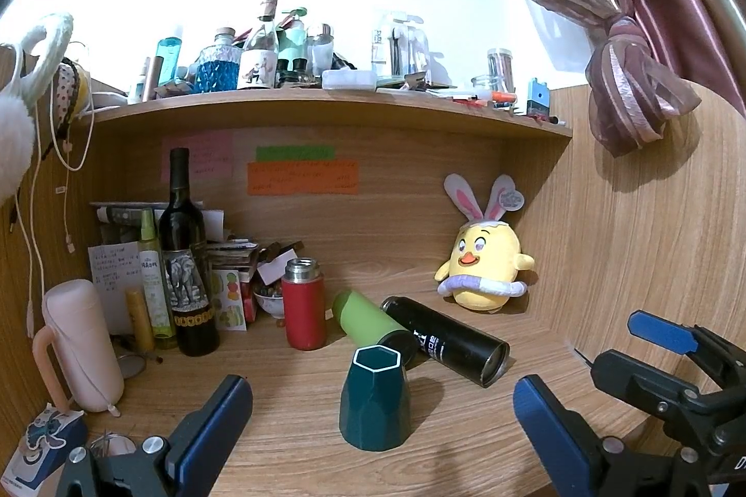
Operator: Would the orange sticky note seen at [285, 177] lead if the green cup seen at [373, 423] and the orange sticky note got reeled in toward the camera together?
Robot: no
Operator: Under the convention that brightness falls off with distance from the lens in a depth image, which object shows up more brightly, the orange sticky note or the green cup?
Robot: the green cup
